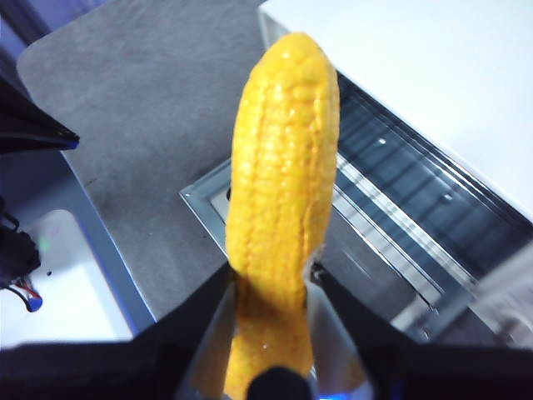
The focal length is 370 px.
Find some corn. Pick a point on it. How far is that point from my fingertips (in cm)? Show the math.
Where the fingertips would meet: pixel (272, 271), depth ≈ 13.4 cm
Corn: pixel (286, 135), depth ≈ 10.4 cm
Forward = object depth − fingertip depth = 10.4 − 13.4 = -3.0 cm
Right of the fingertips ≈ 0.4 cm
Down from the fingertips ≈ -4.3 cm
Total distance = √(forward² + right² + down²) = √((-3.0)² + 0.4² + (-4.3)²) = 5.3 cm
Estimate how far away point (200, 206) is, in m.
0.478
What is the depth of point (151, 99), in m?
0.565
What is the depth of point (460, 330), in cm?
38.4
